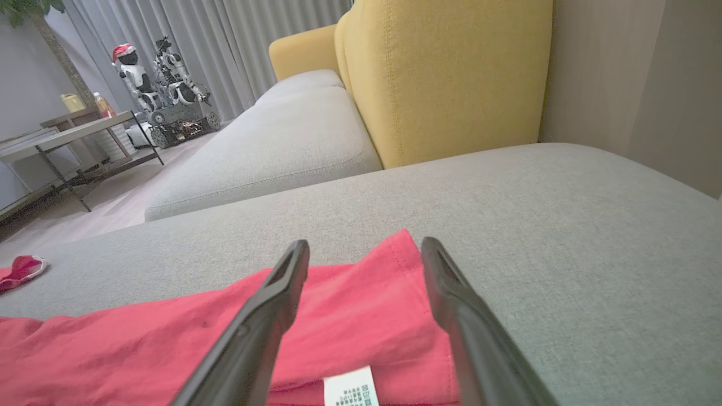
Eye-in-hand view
The image puts the grey seat at 271,152 at a depth of 65 centimetres.
Measured in 3D, the distance from the surface at 601,118 to the grey seat at 271,152 is 63 centimetres.
In camera coordinates, the surface at 148,87 has a depth of 294 centimetres.
Between the surface at 130,307 and the surface at 606,332, the object deeper in the scene is the surface at 130,307.
The surface at 90,300 has a depth from the camera of 28 centimetres.
